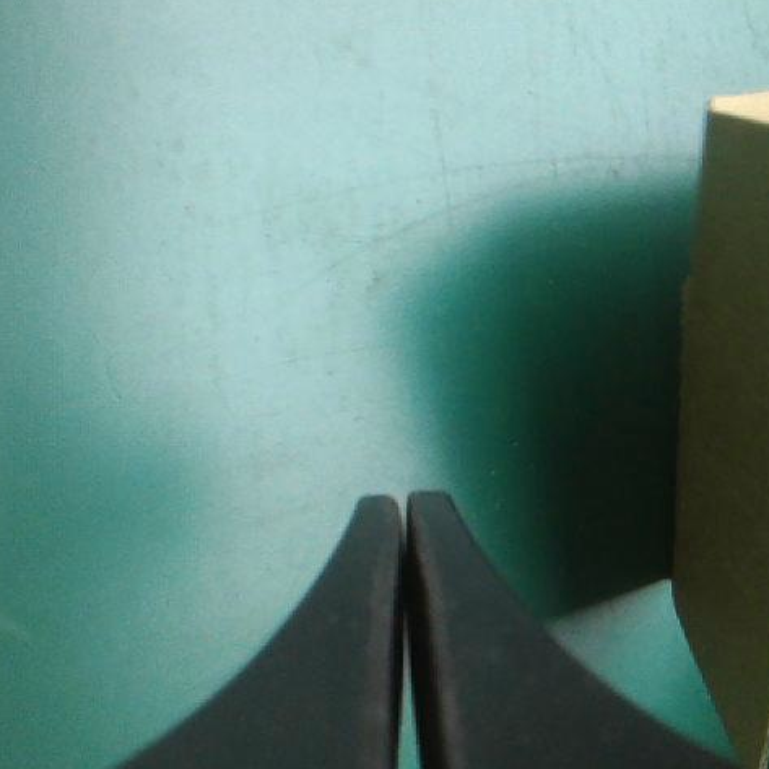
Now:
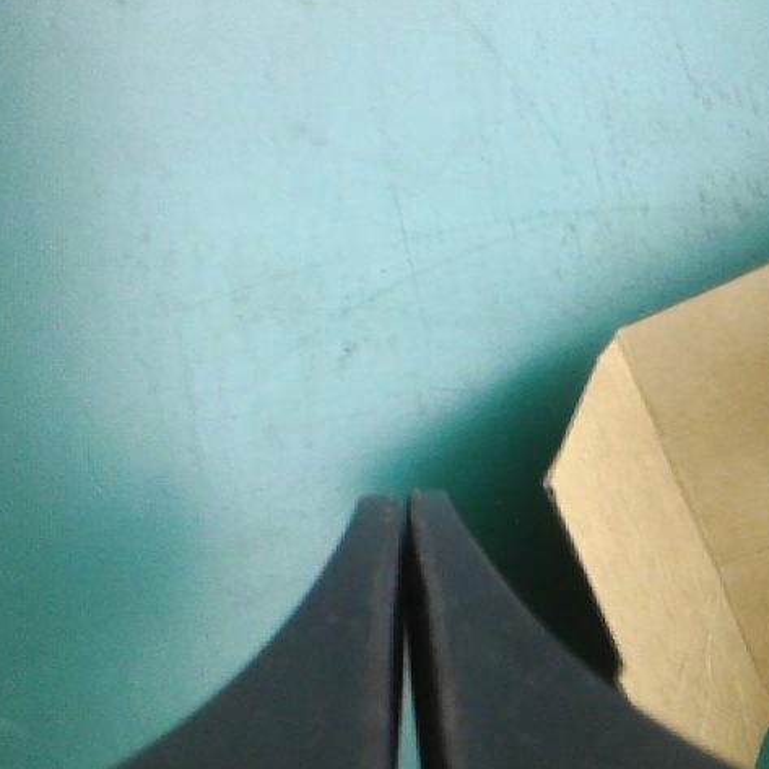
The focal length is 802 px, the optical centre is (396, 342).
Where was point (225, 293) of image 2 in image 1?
[256, 211]
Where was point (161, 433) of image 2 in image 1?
[184, 348]
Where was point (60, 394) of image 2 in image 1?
[84, 300]
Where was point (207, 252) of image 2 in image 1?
[240, 167]
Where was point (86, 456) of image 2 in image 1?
[107, 364]
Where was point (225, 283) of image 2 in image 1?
[256, 201]
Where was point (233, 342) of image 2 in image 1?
[261, 262]
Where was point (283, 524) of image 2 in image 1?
[300, 450]
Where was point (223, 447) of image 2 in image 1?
[245, 368]
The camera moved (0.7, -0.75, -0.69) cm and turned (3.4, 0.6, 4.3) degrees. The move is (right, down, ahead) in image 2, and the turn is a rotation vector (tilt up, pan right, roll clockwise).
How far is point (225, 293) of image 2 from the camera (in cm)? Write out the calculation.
In image 1: (256, 211)
Lens distortion: small
With the camera's turn undone = (256, 211) rotated by (-3.4, -0.6, -4.3) degrees = (241, 270)
Disparity in y = 270 - 293 = -23 px
Pixels from centre = 270 - 342 = -72 px
Depth = (focal length × move down - pixels from centre × move ahead) / disparity = (802 × (-0.75) - (-72) × (-0.69)) / (-23) = (-601.5 - 49.68) / (-23) = -651.18 / (-23) = 28.3 cm
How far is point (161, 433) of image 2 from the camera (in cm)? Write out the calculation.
In image 1: (184, 348)
Lens distortion: small
With the camera's turn undone = (184, 348) rotated by (-3.4, -0.6, -4.3) degrees = (177, 412)
Disparity in y = 412 - 433 = -21 px
Pixels from centre = 412 - 342 = 70 px
Depth = (focal length × move down - pixels from centre × move ahead) / disparity = (802 × (-0.75) - 70 × (-0.69)) / (-21) = (-601.5 - (-48.3)) / (-21) = -553.2 / (-21) = 26.3 cm
